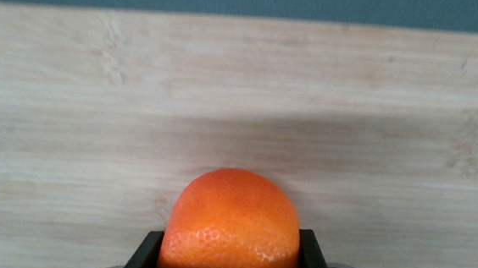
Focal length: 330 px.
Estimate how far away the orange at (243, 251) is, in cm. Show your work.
True span ≈ 5.6 cm
Edges: (159, 251), (297, 251)
Span in pixels = 297 − 159 = 138 px
Distance from the camera = focal length × true span / span in pixels = 330 × 5.6 / 138 = 13.4 cm
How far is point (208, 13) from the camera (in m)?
0.161
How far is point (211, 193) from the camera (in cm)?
14.0
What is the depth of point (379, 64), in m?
0.157
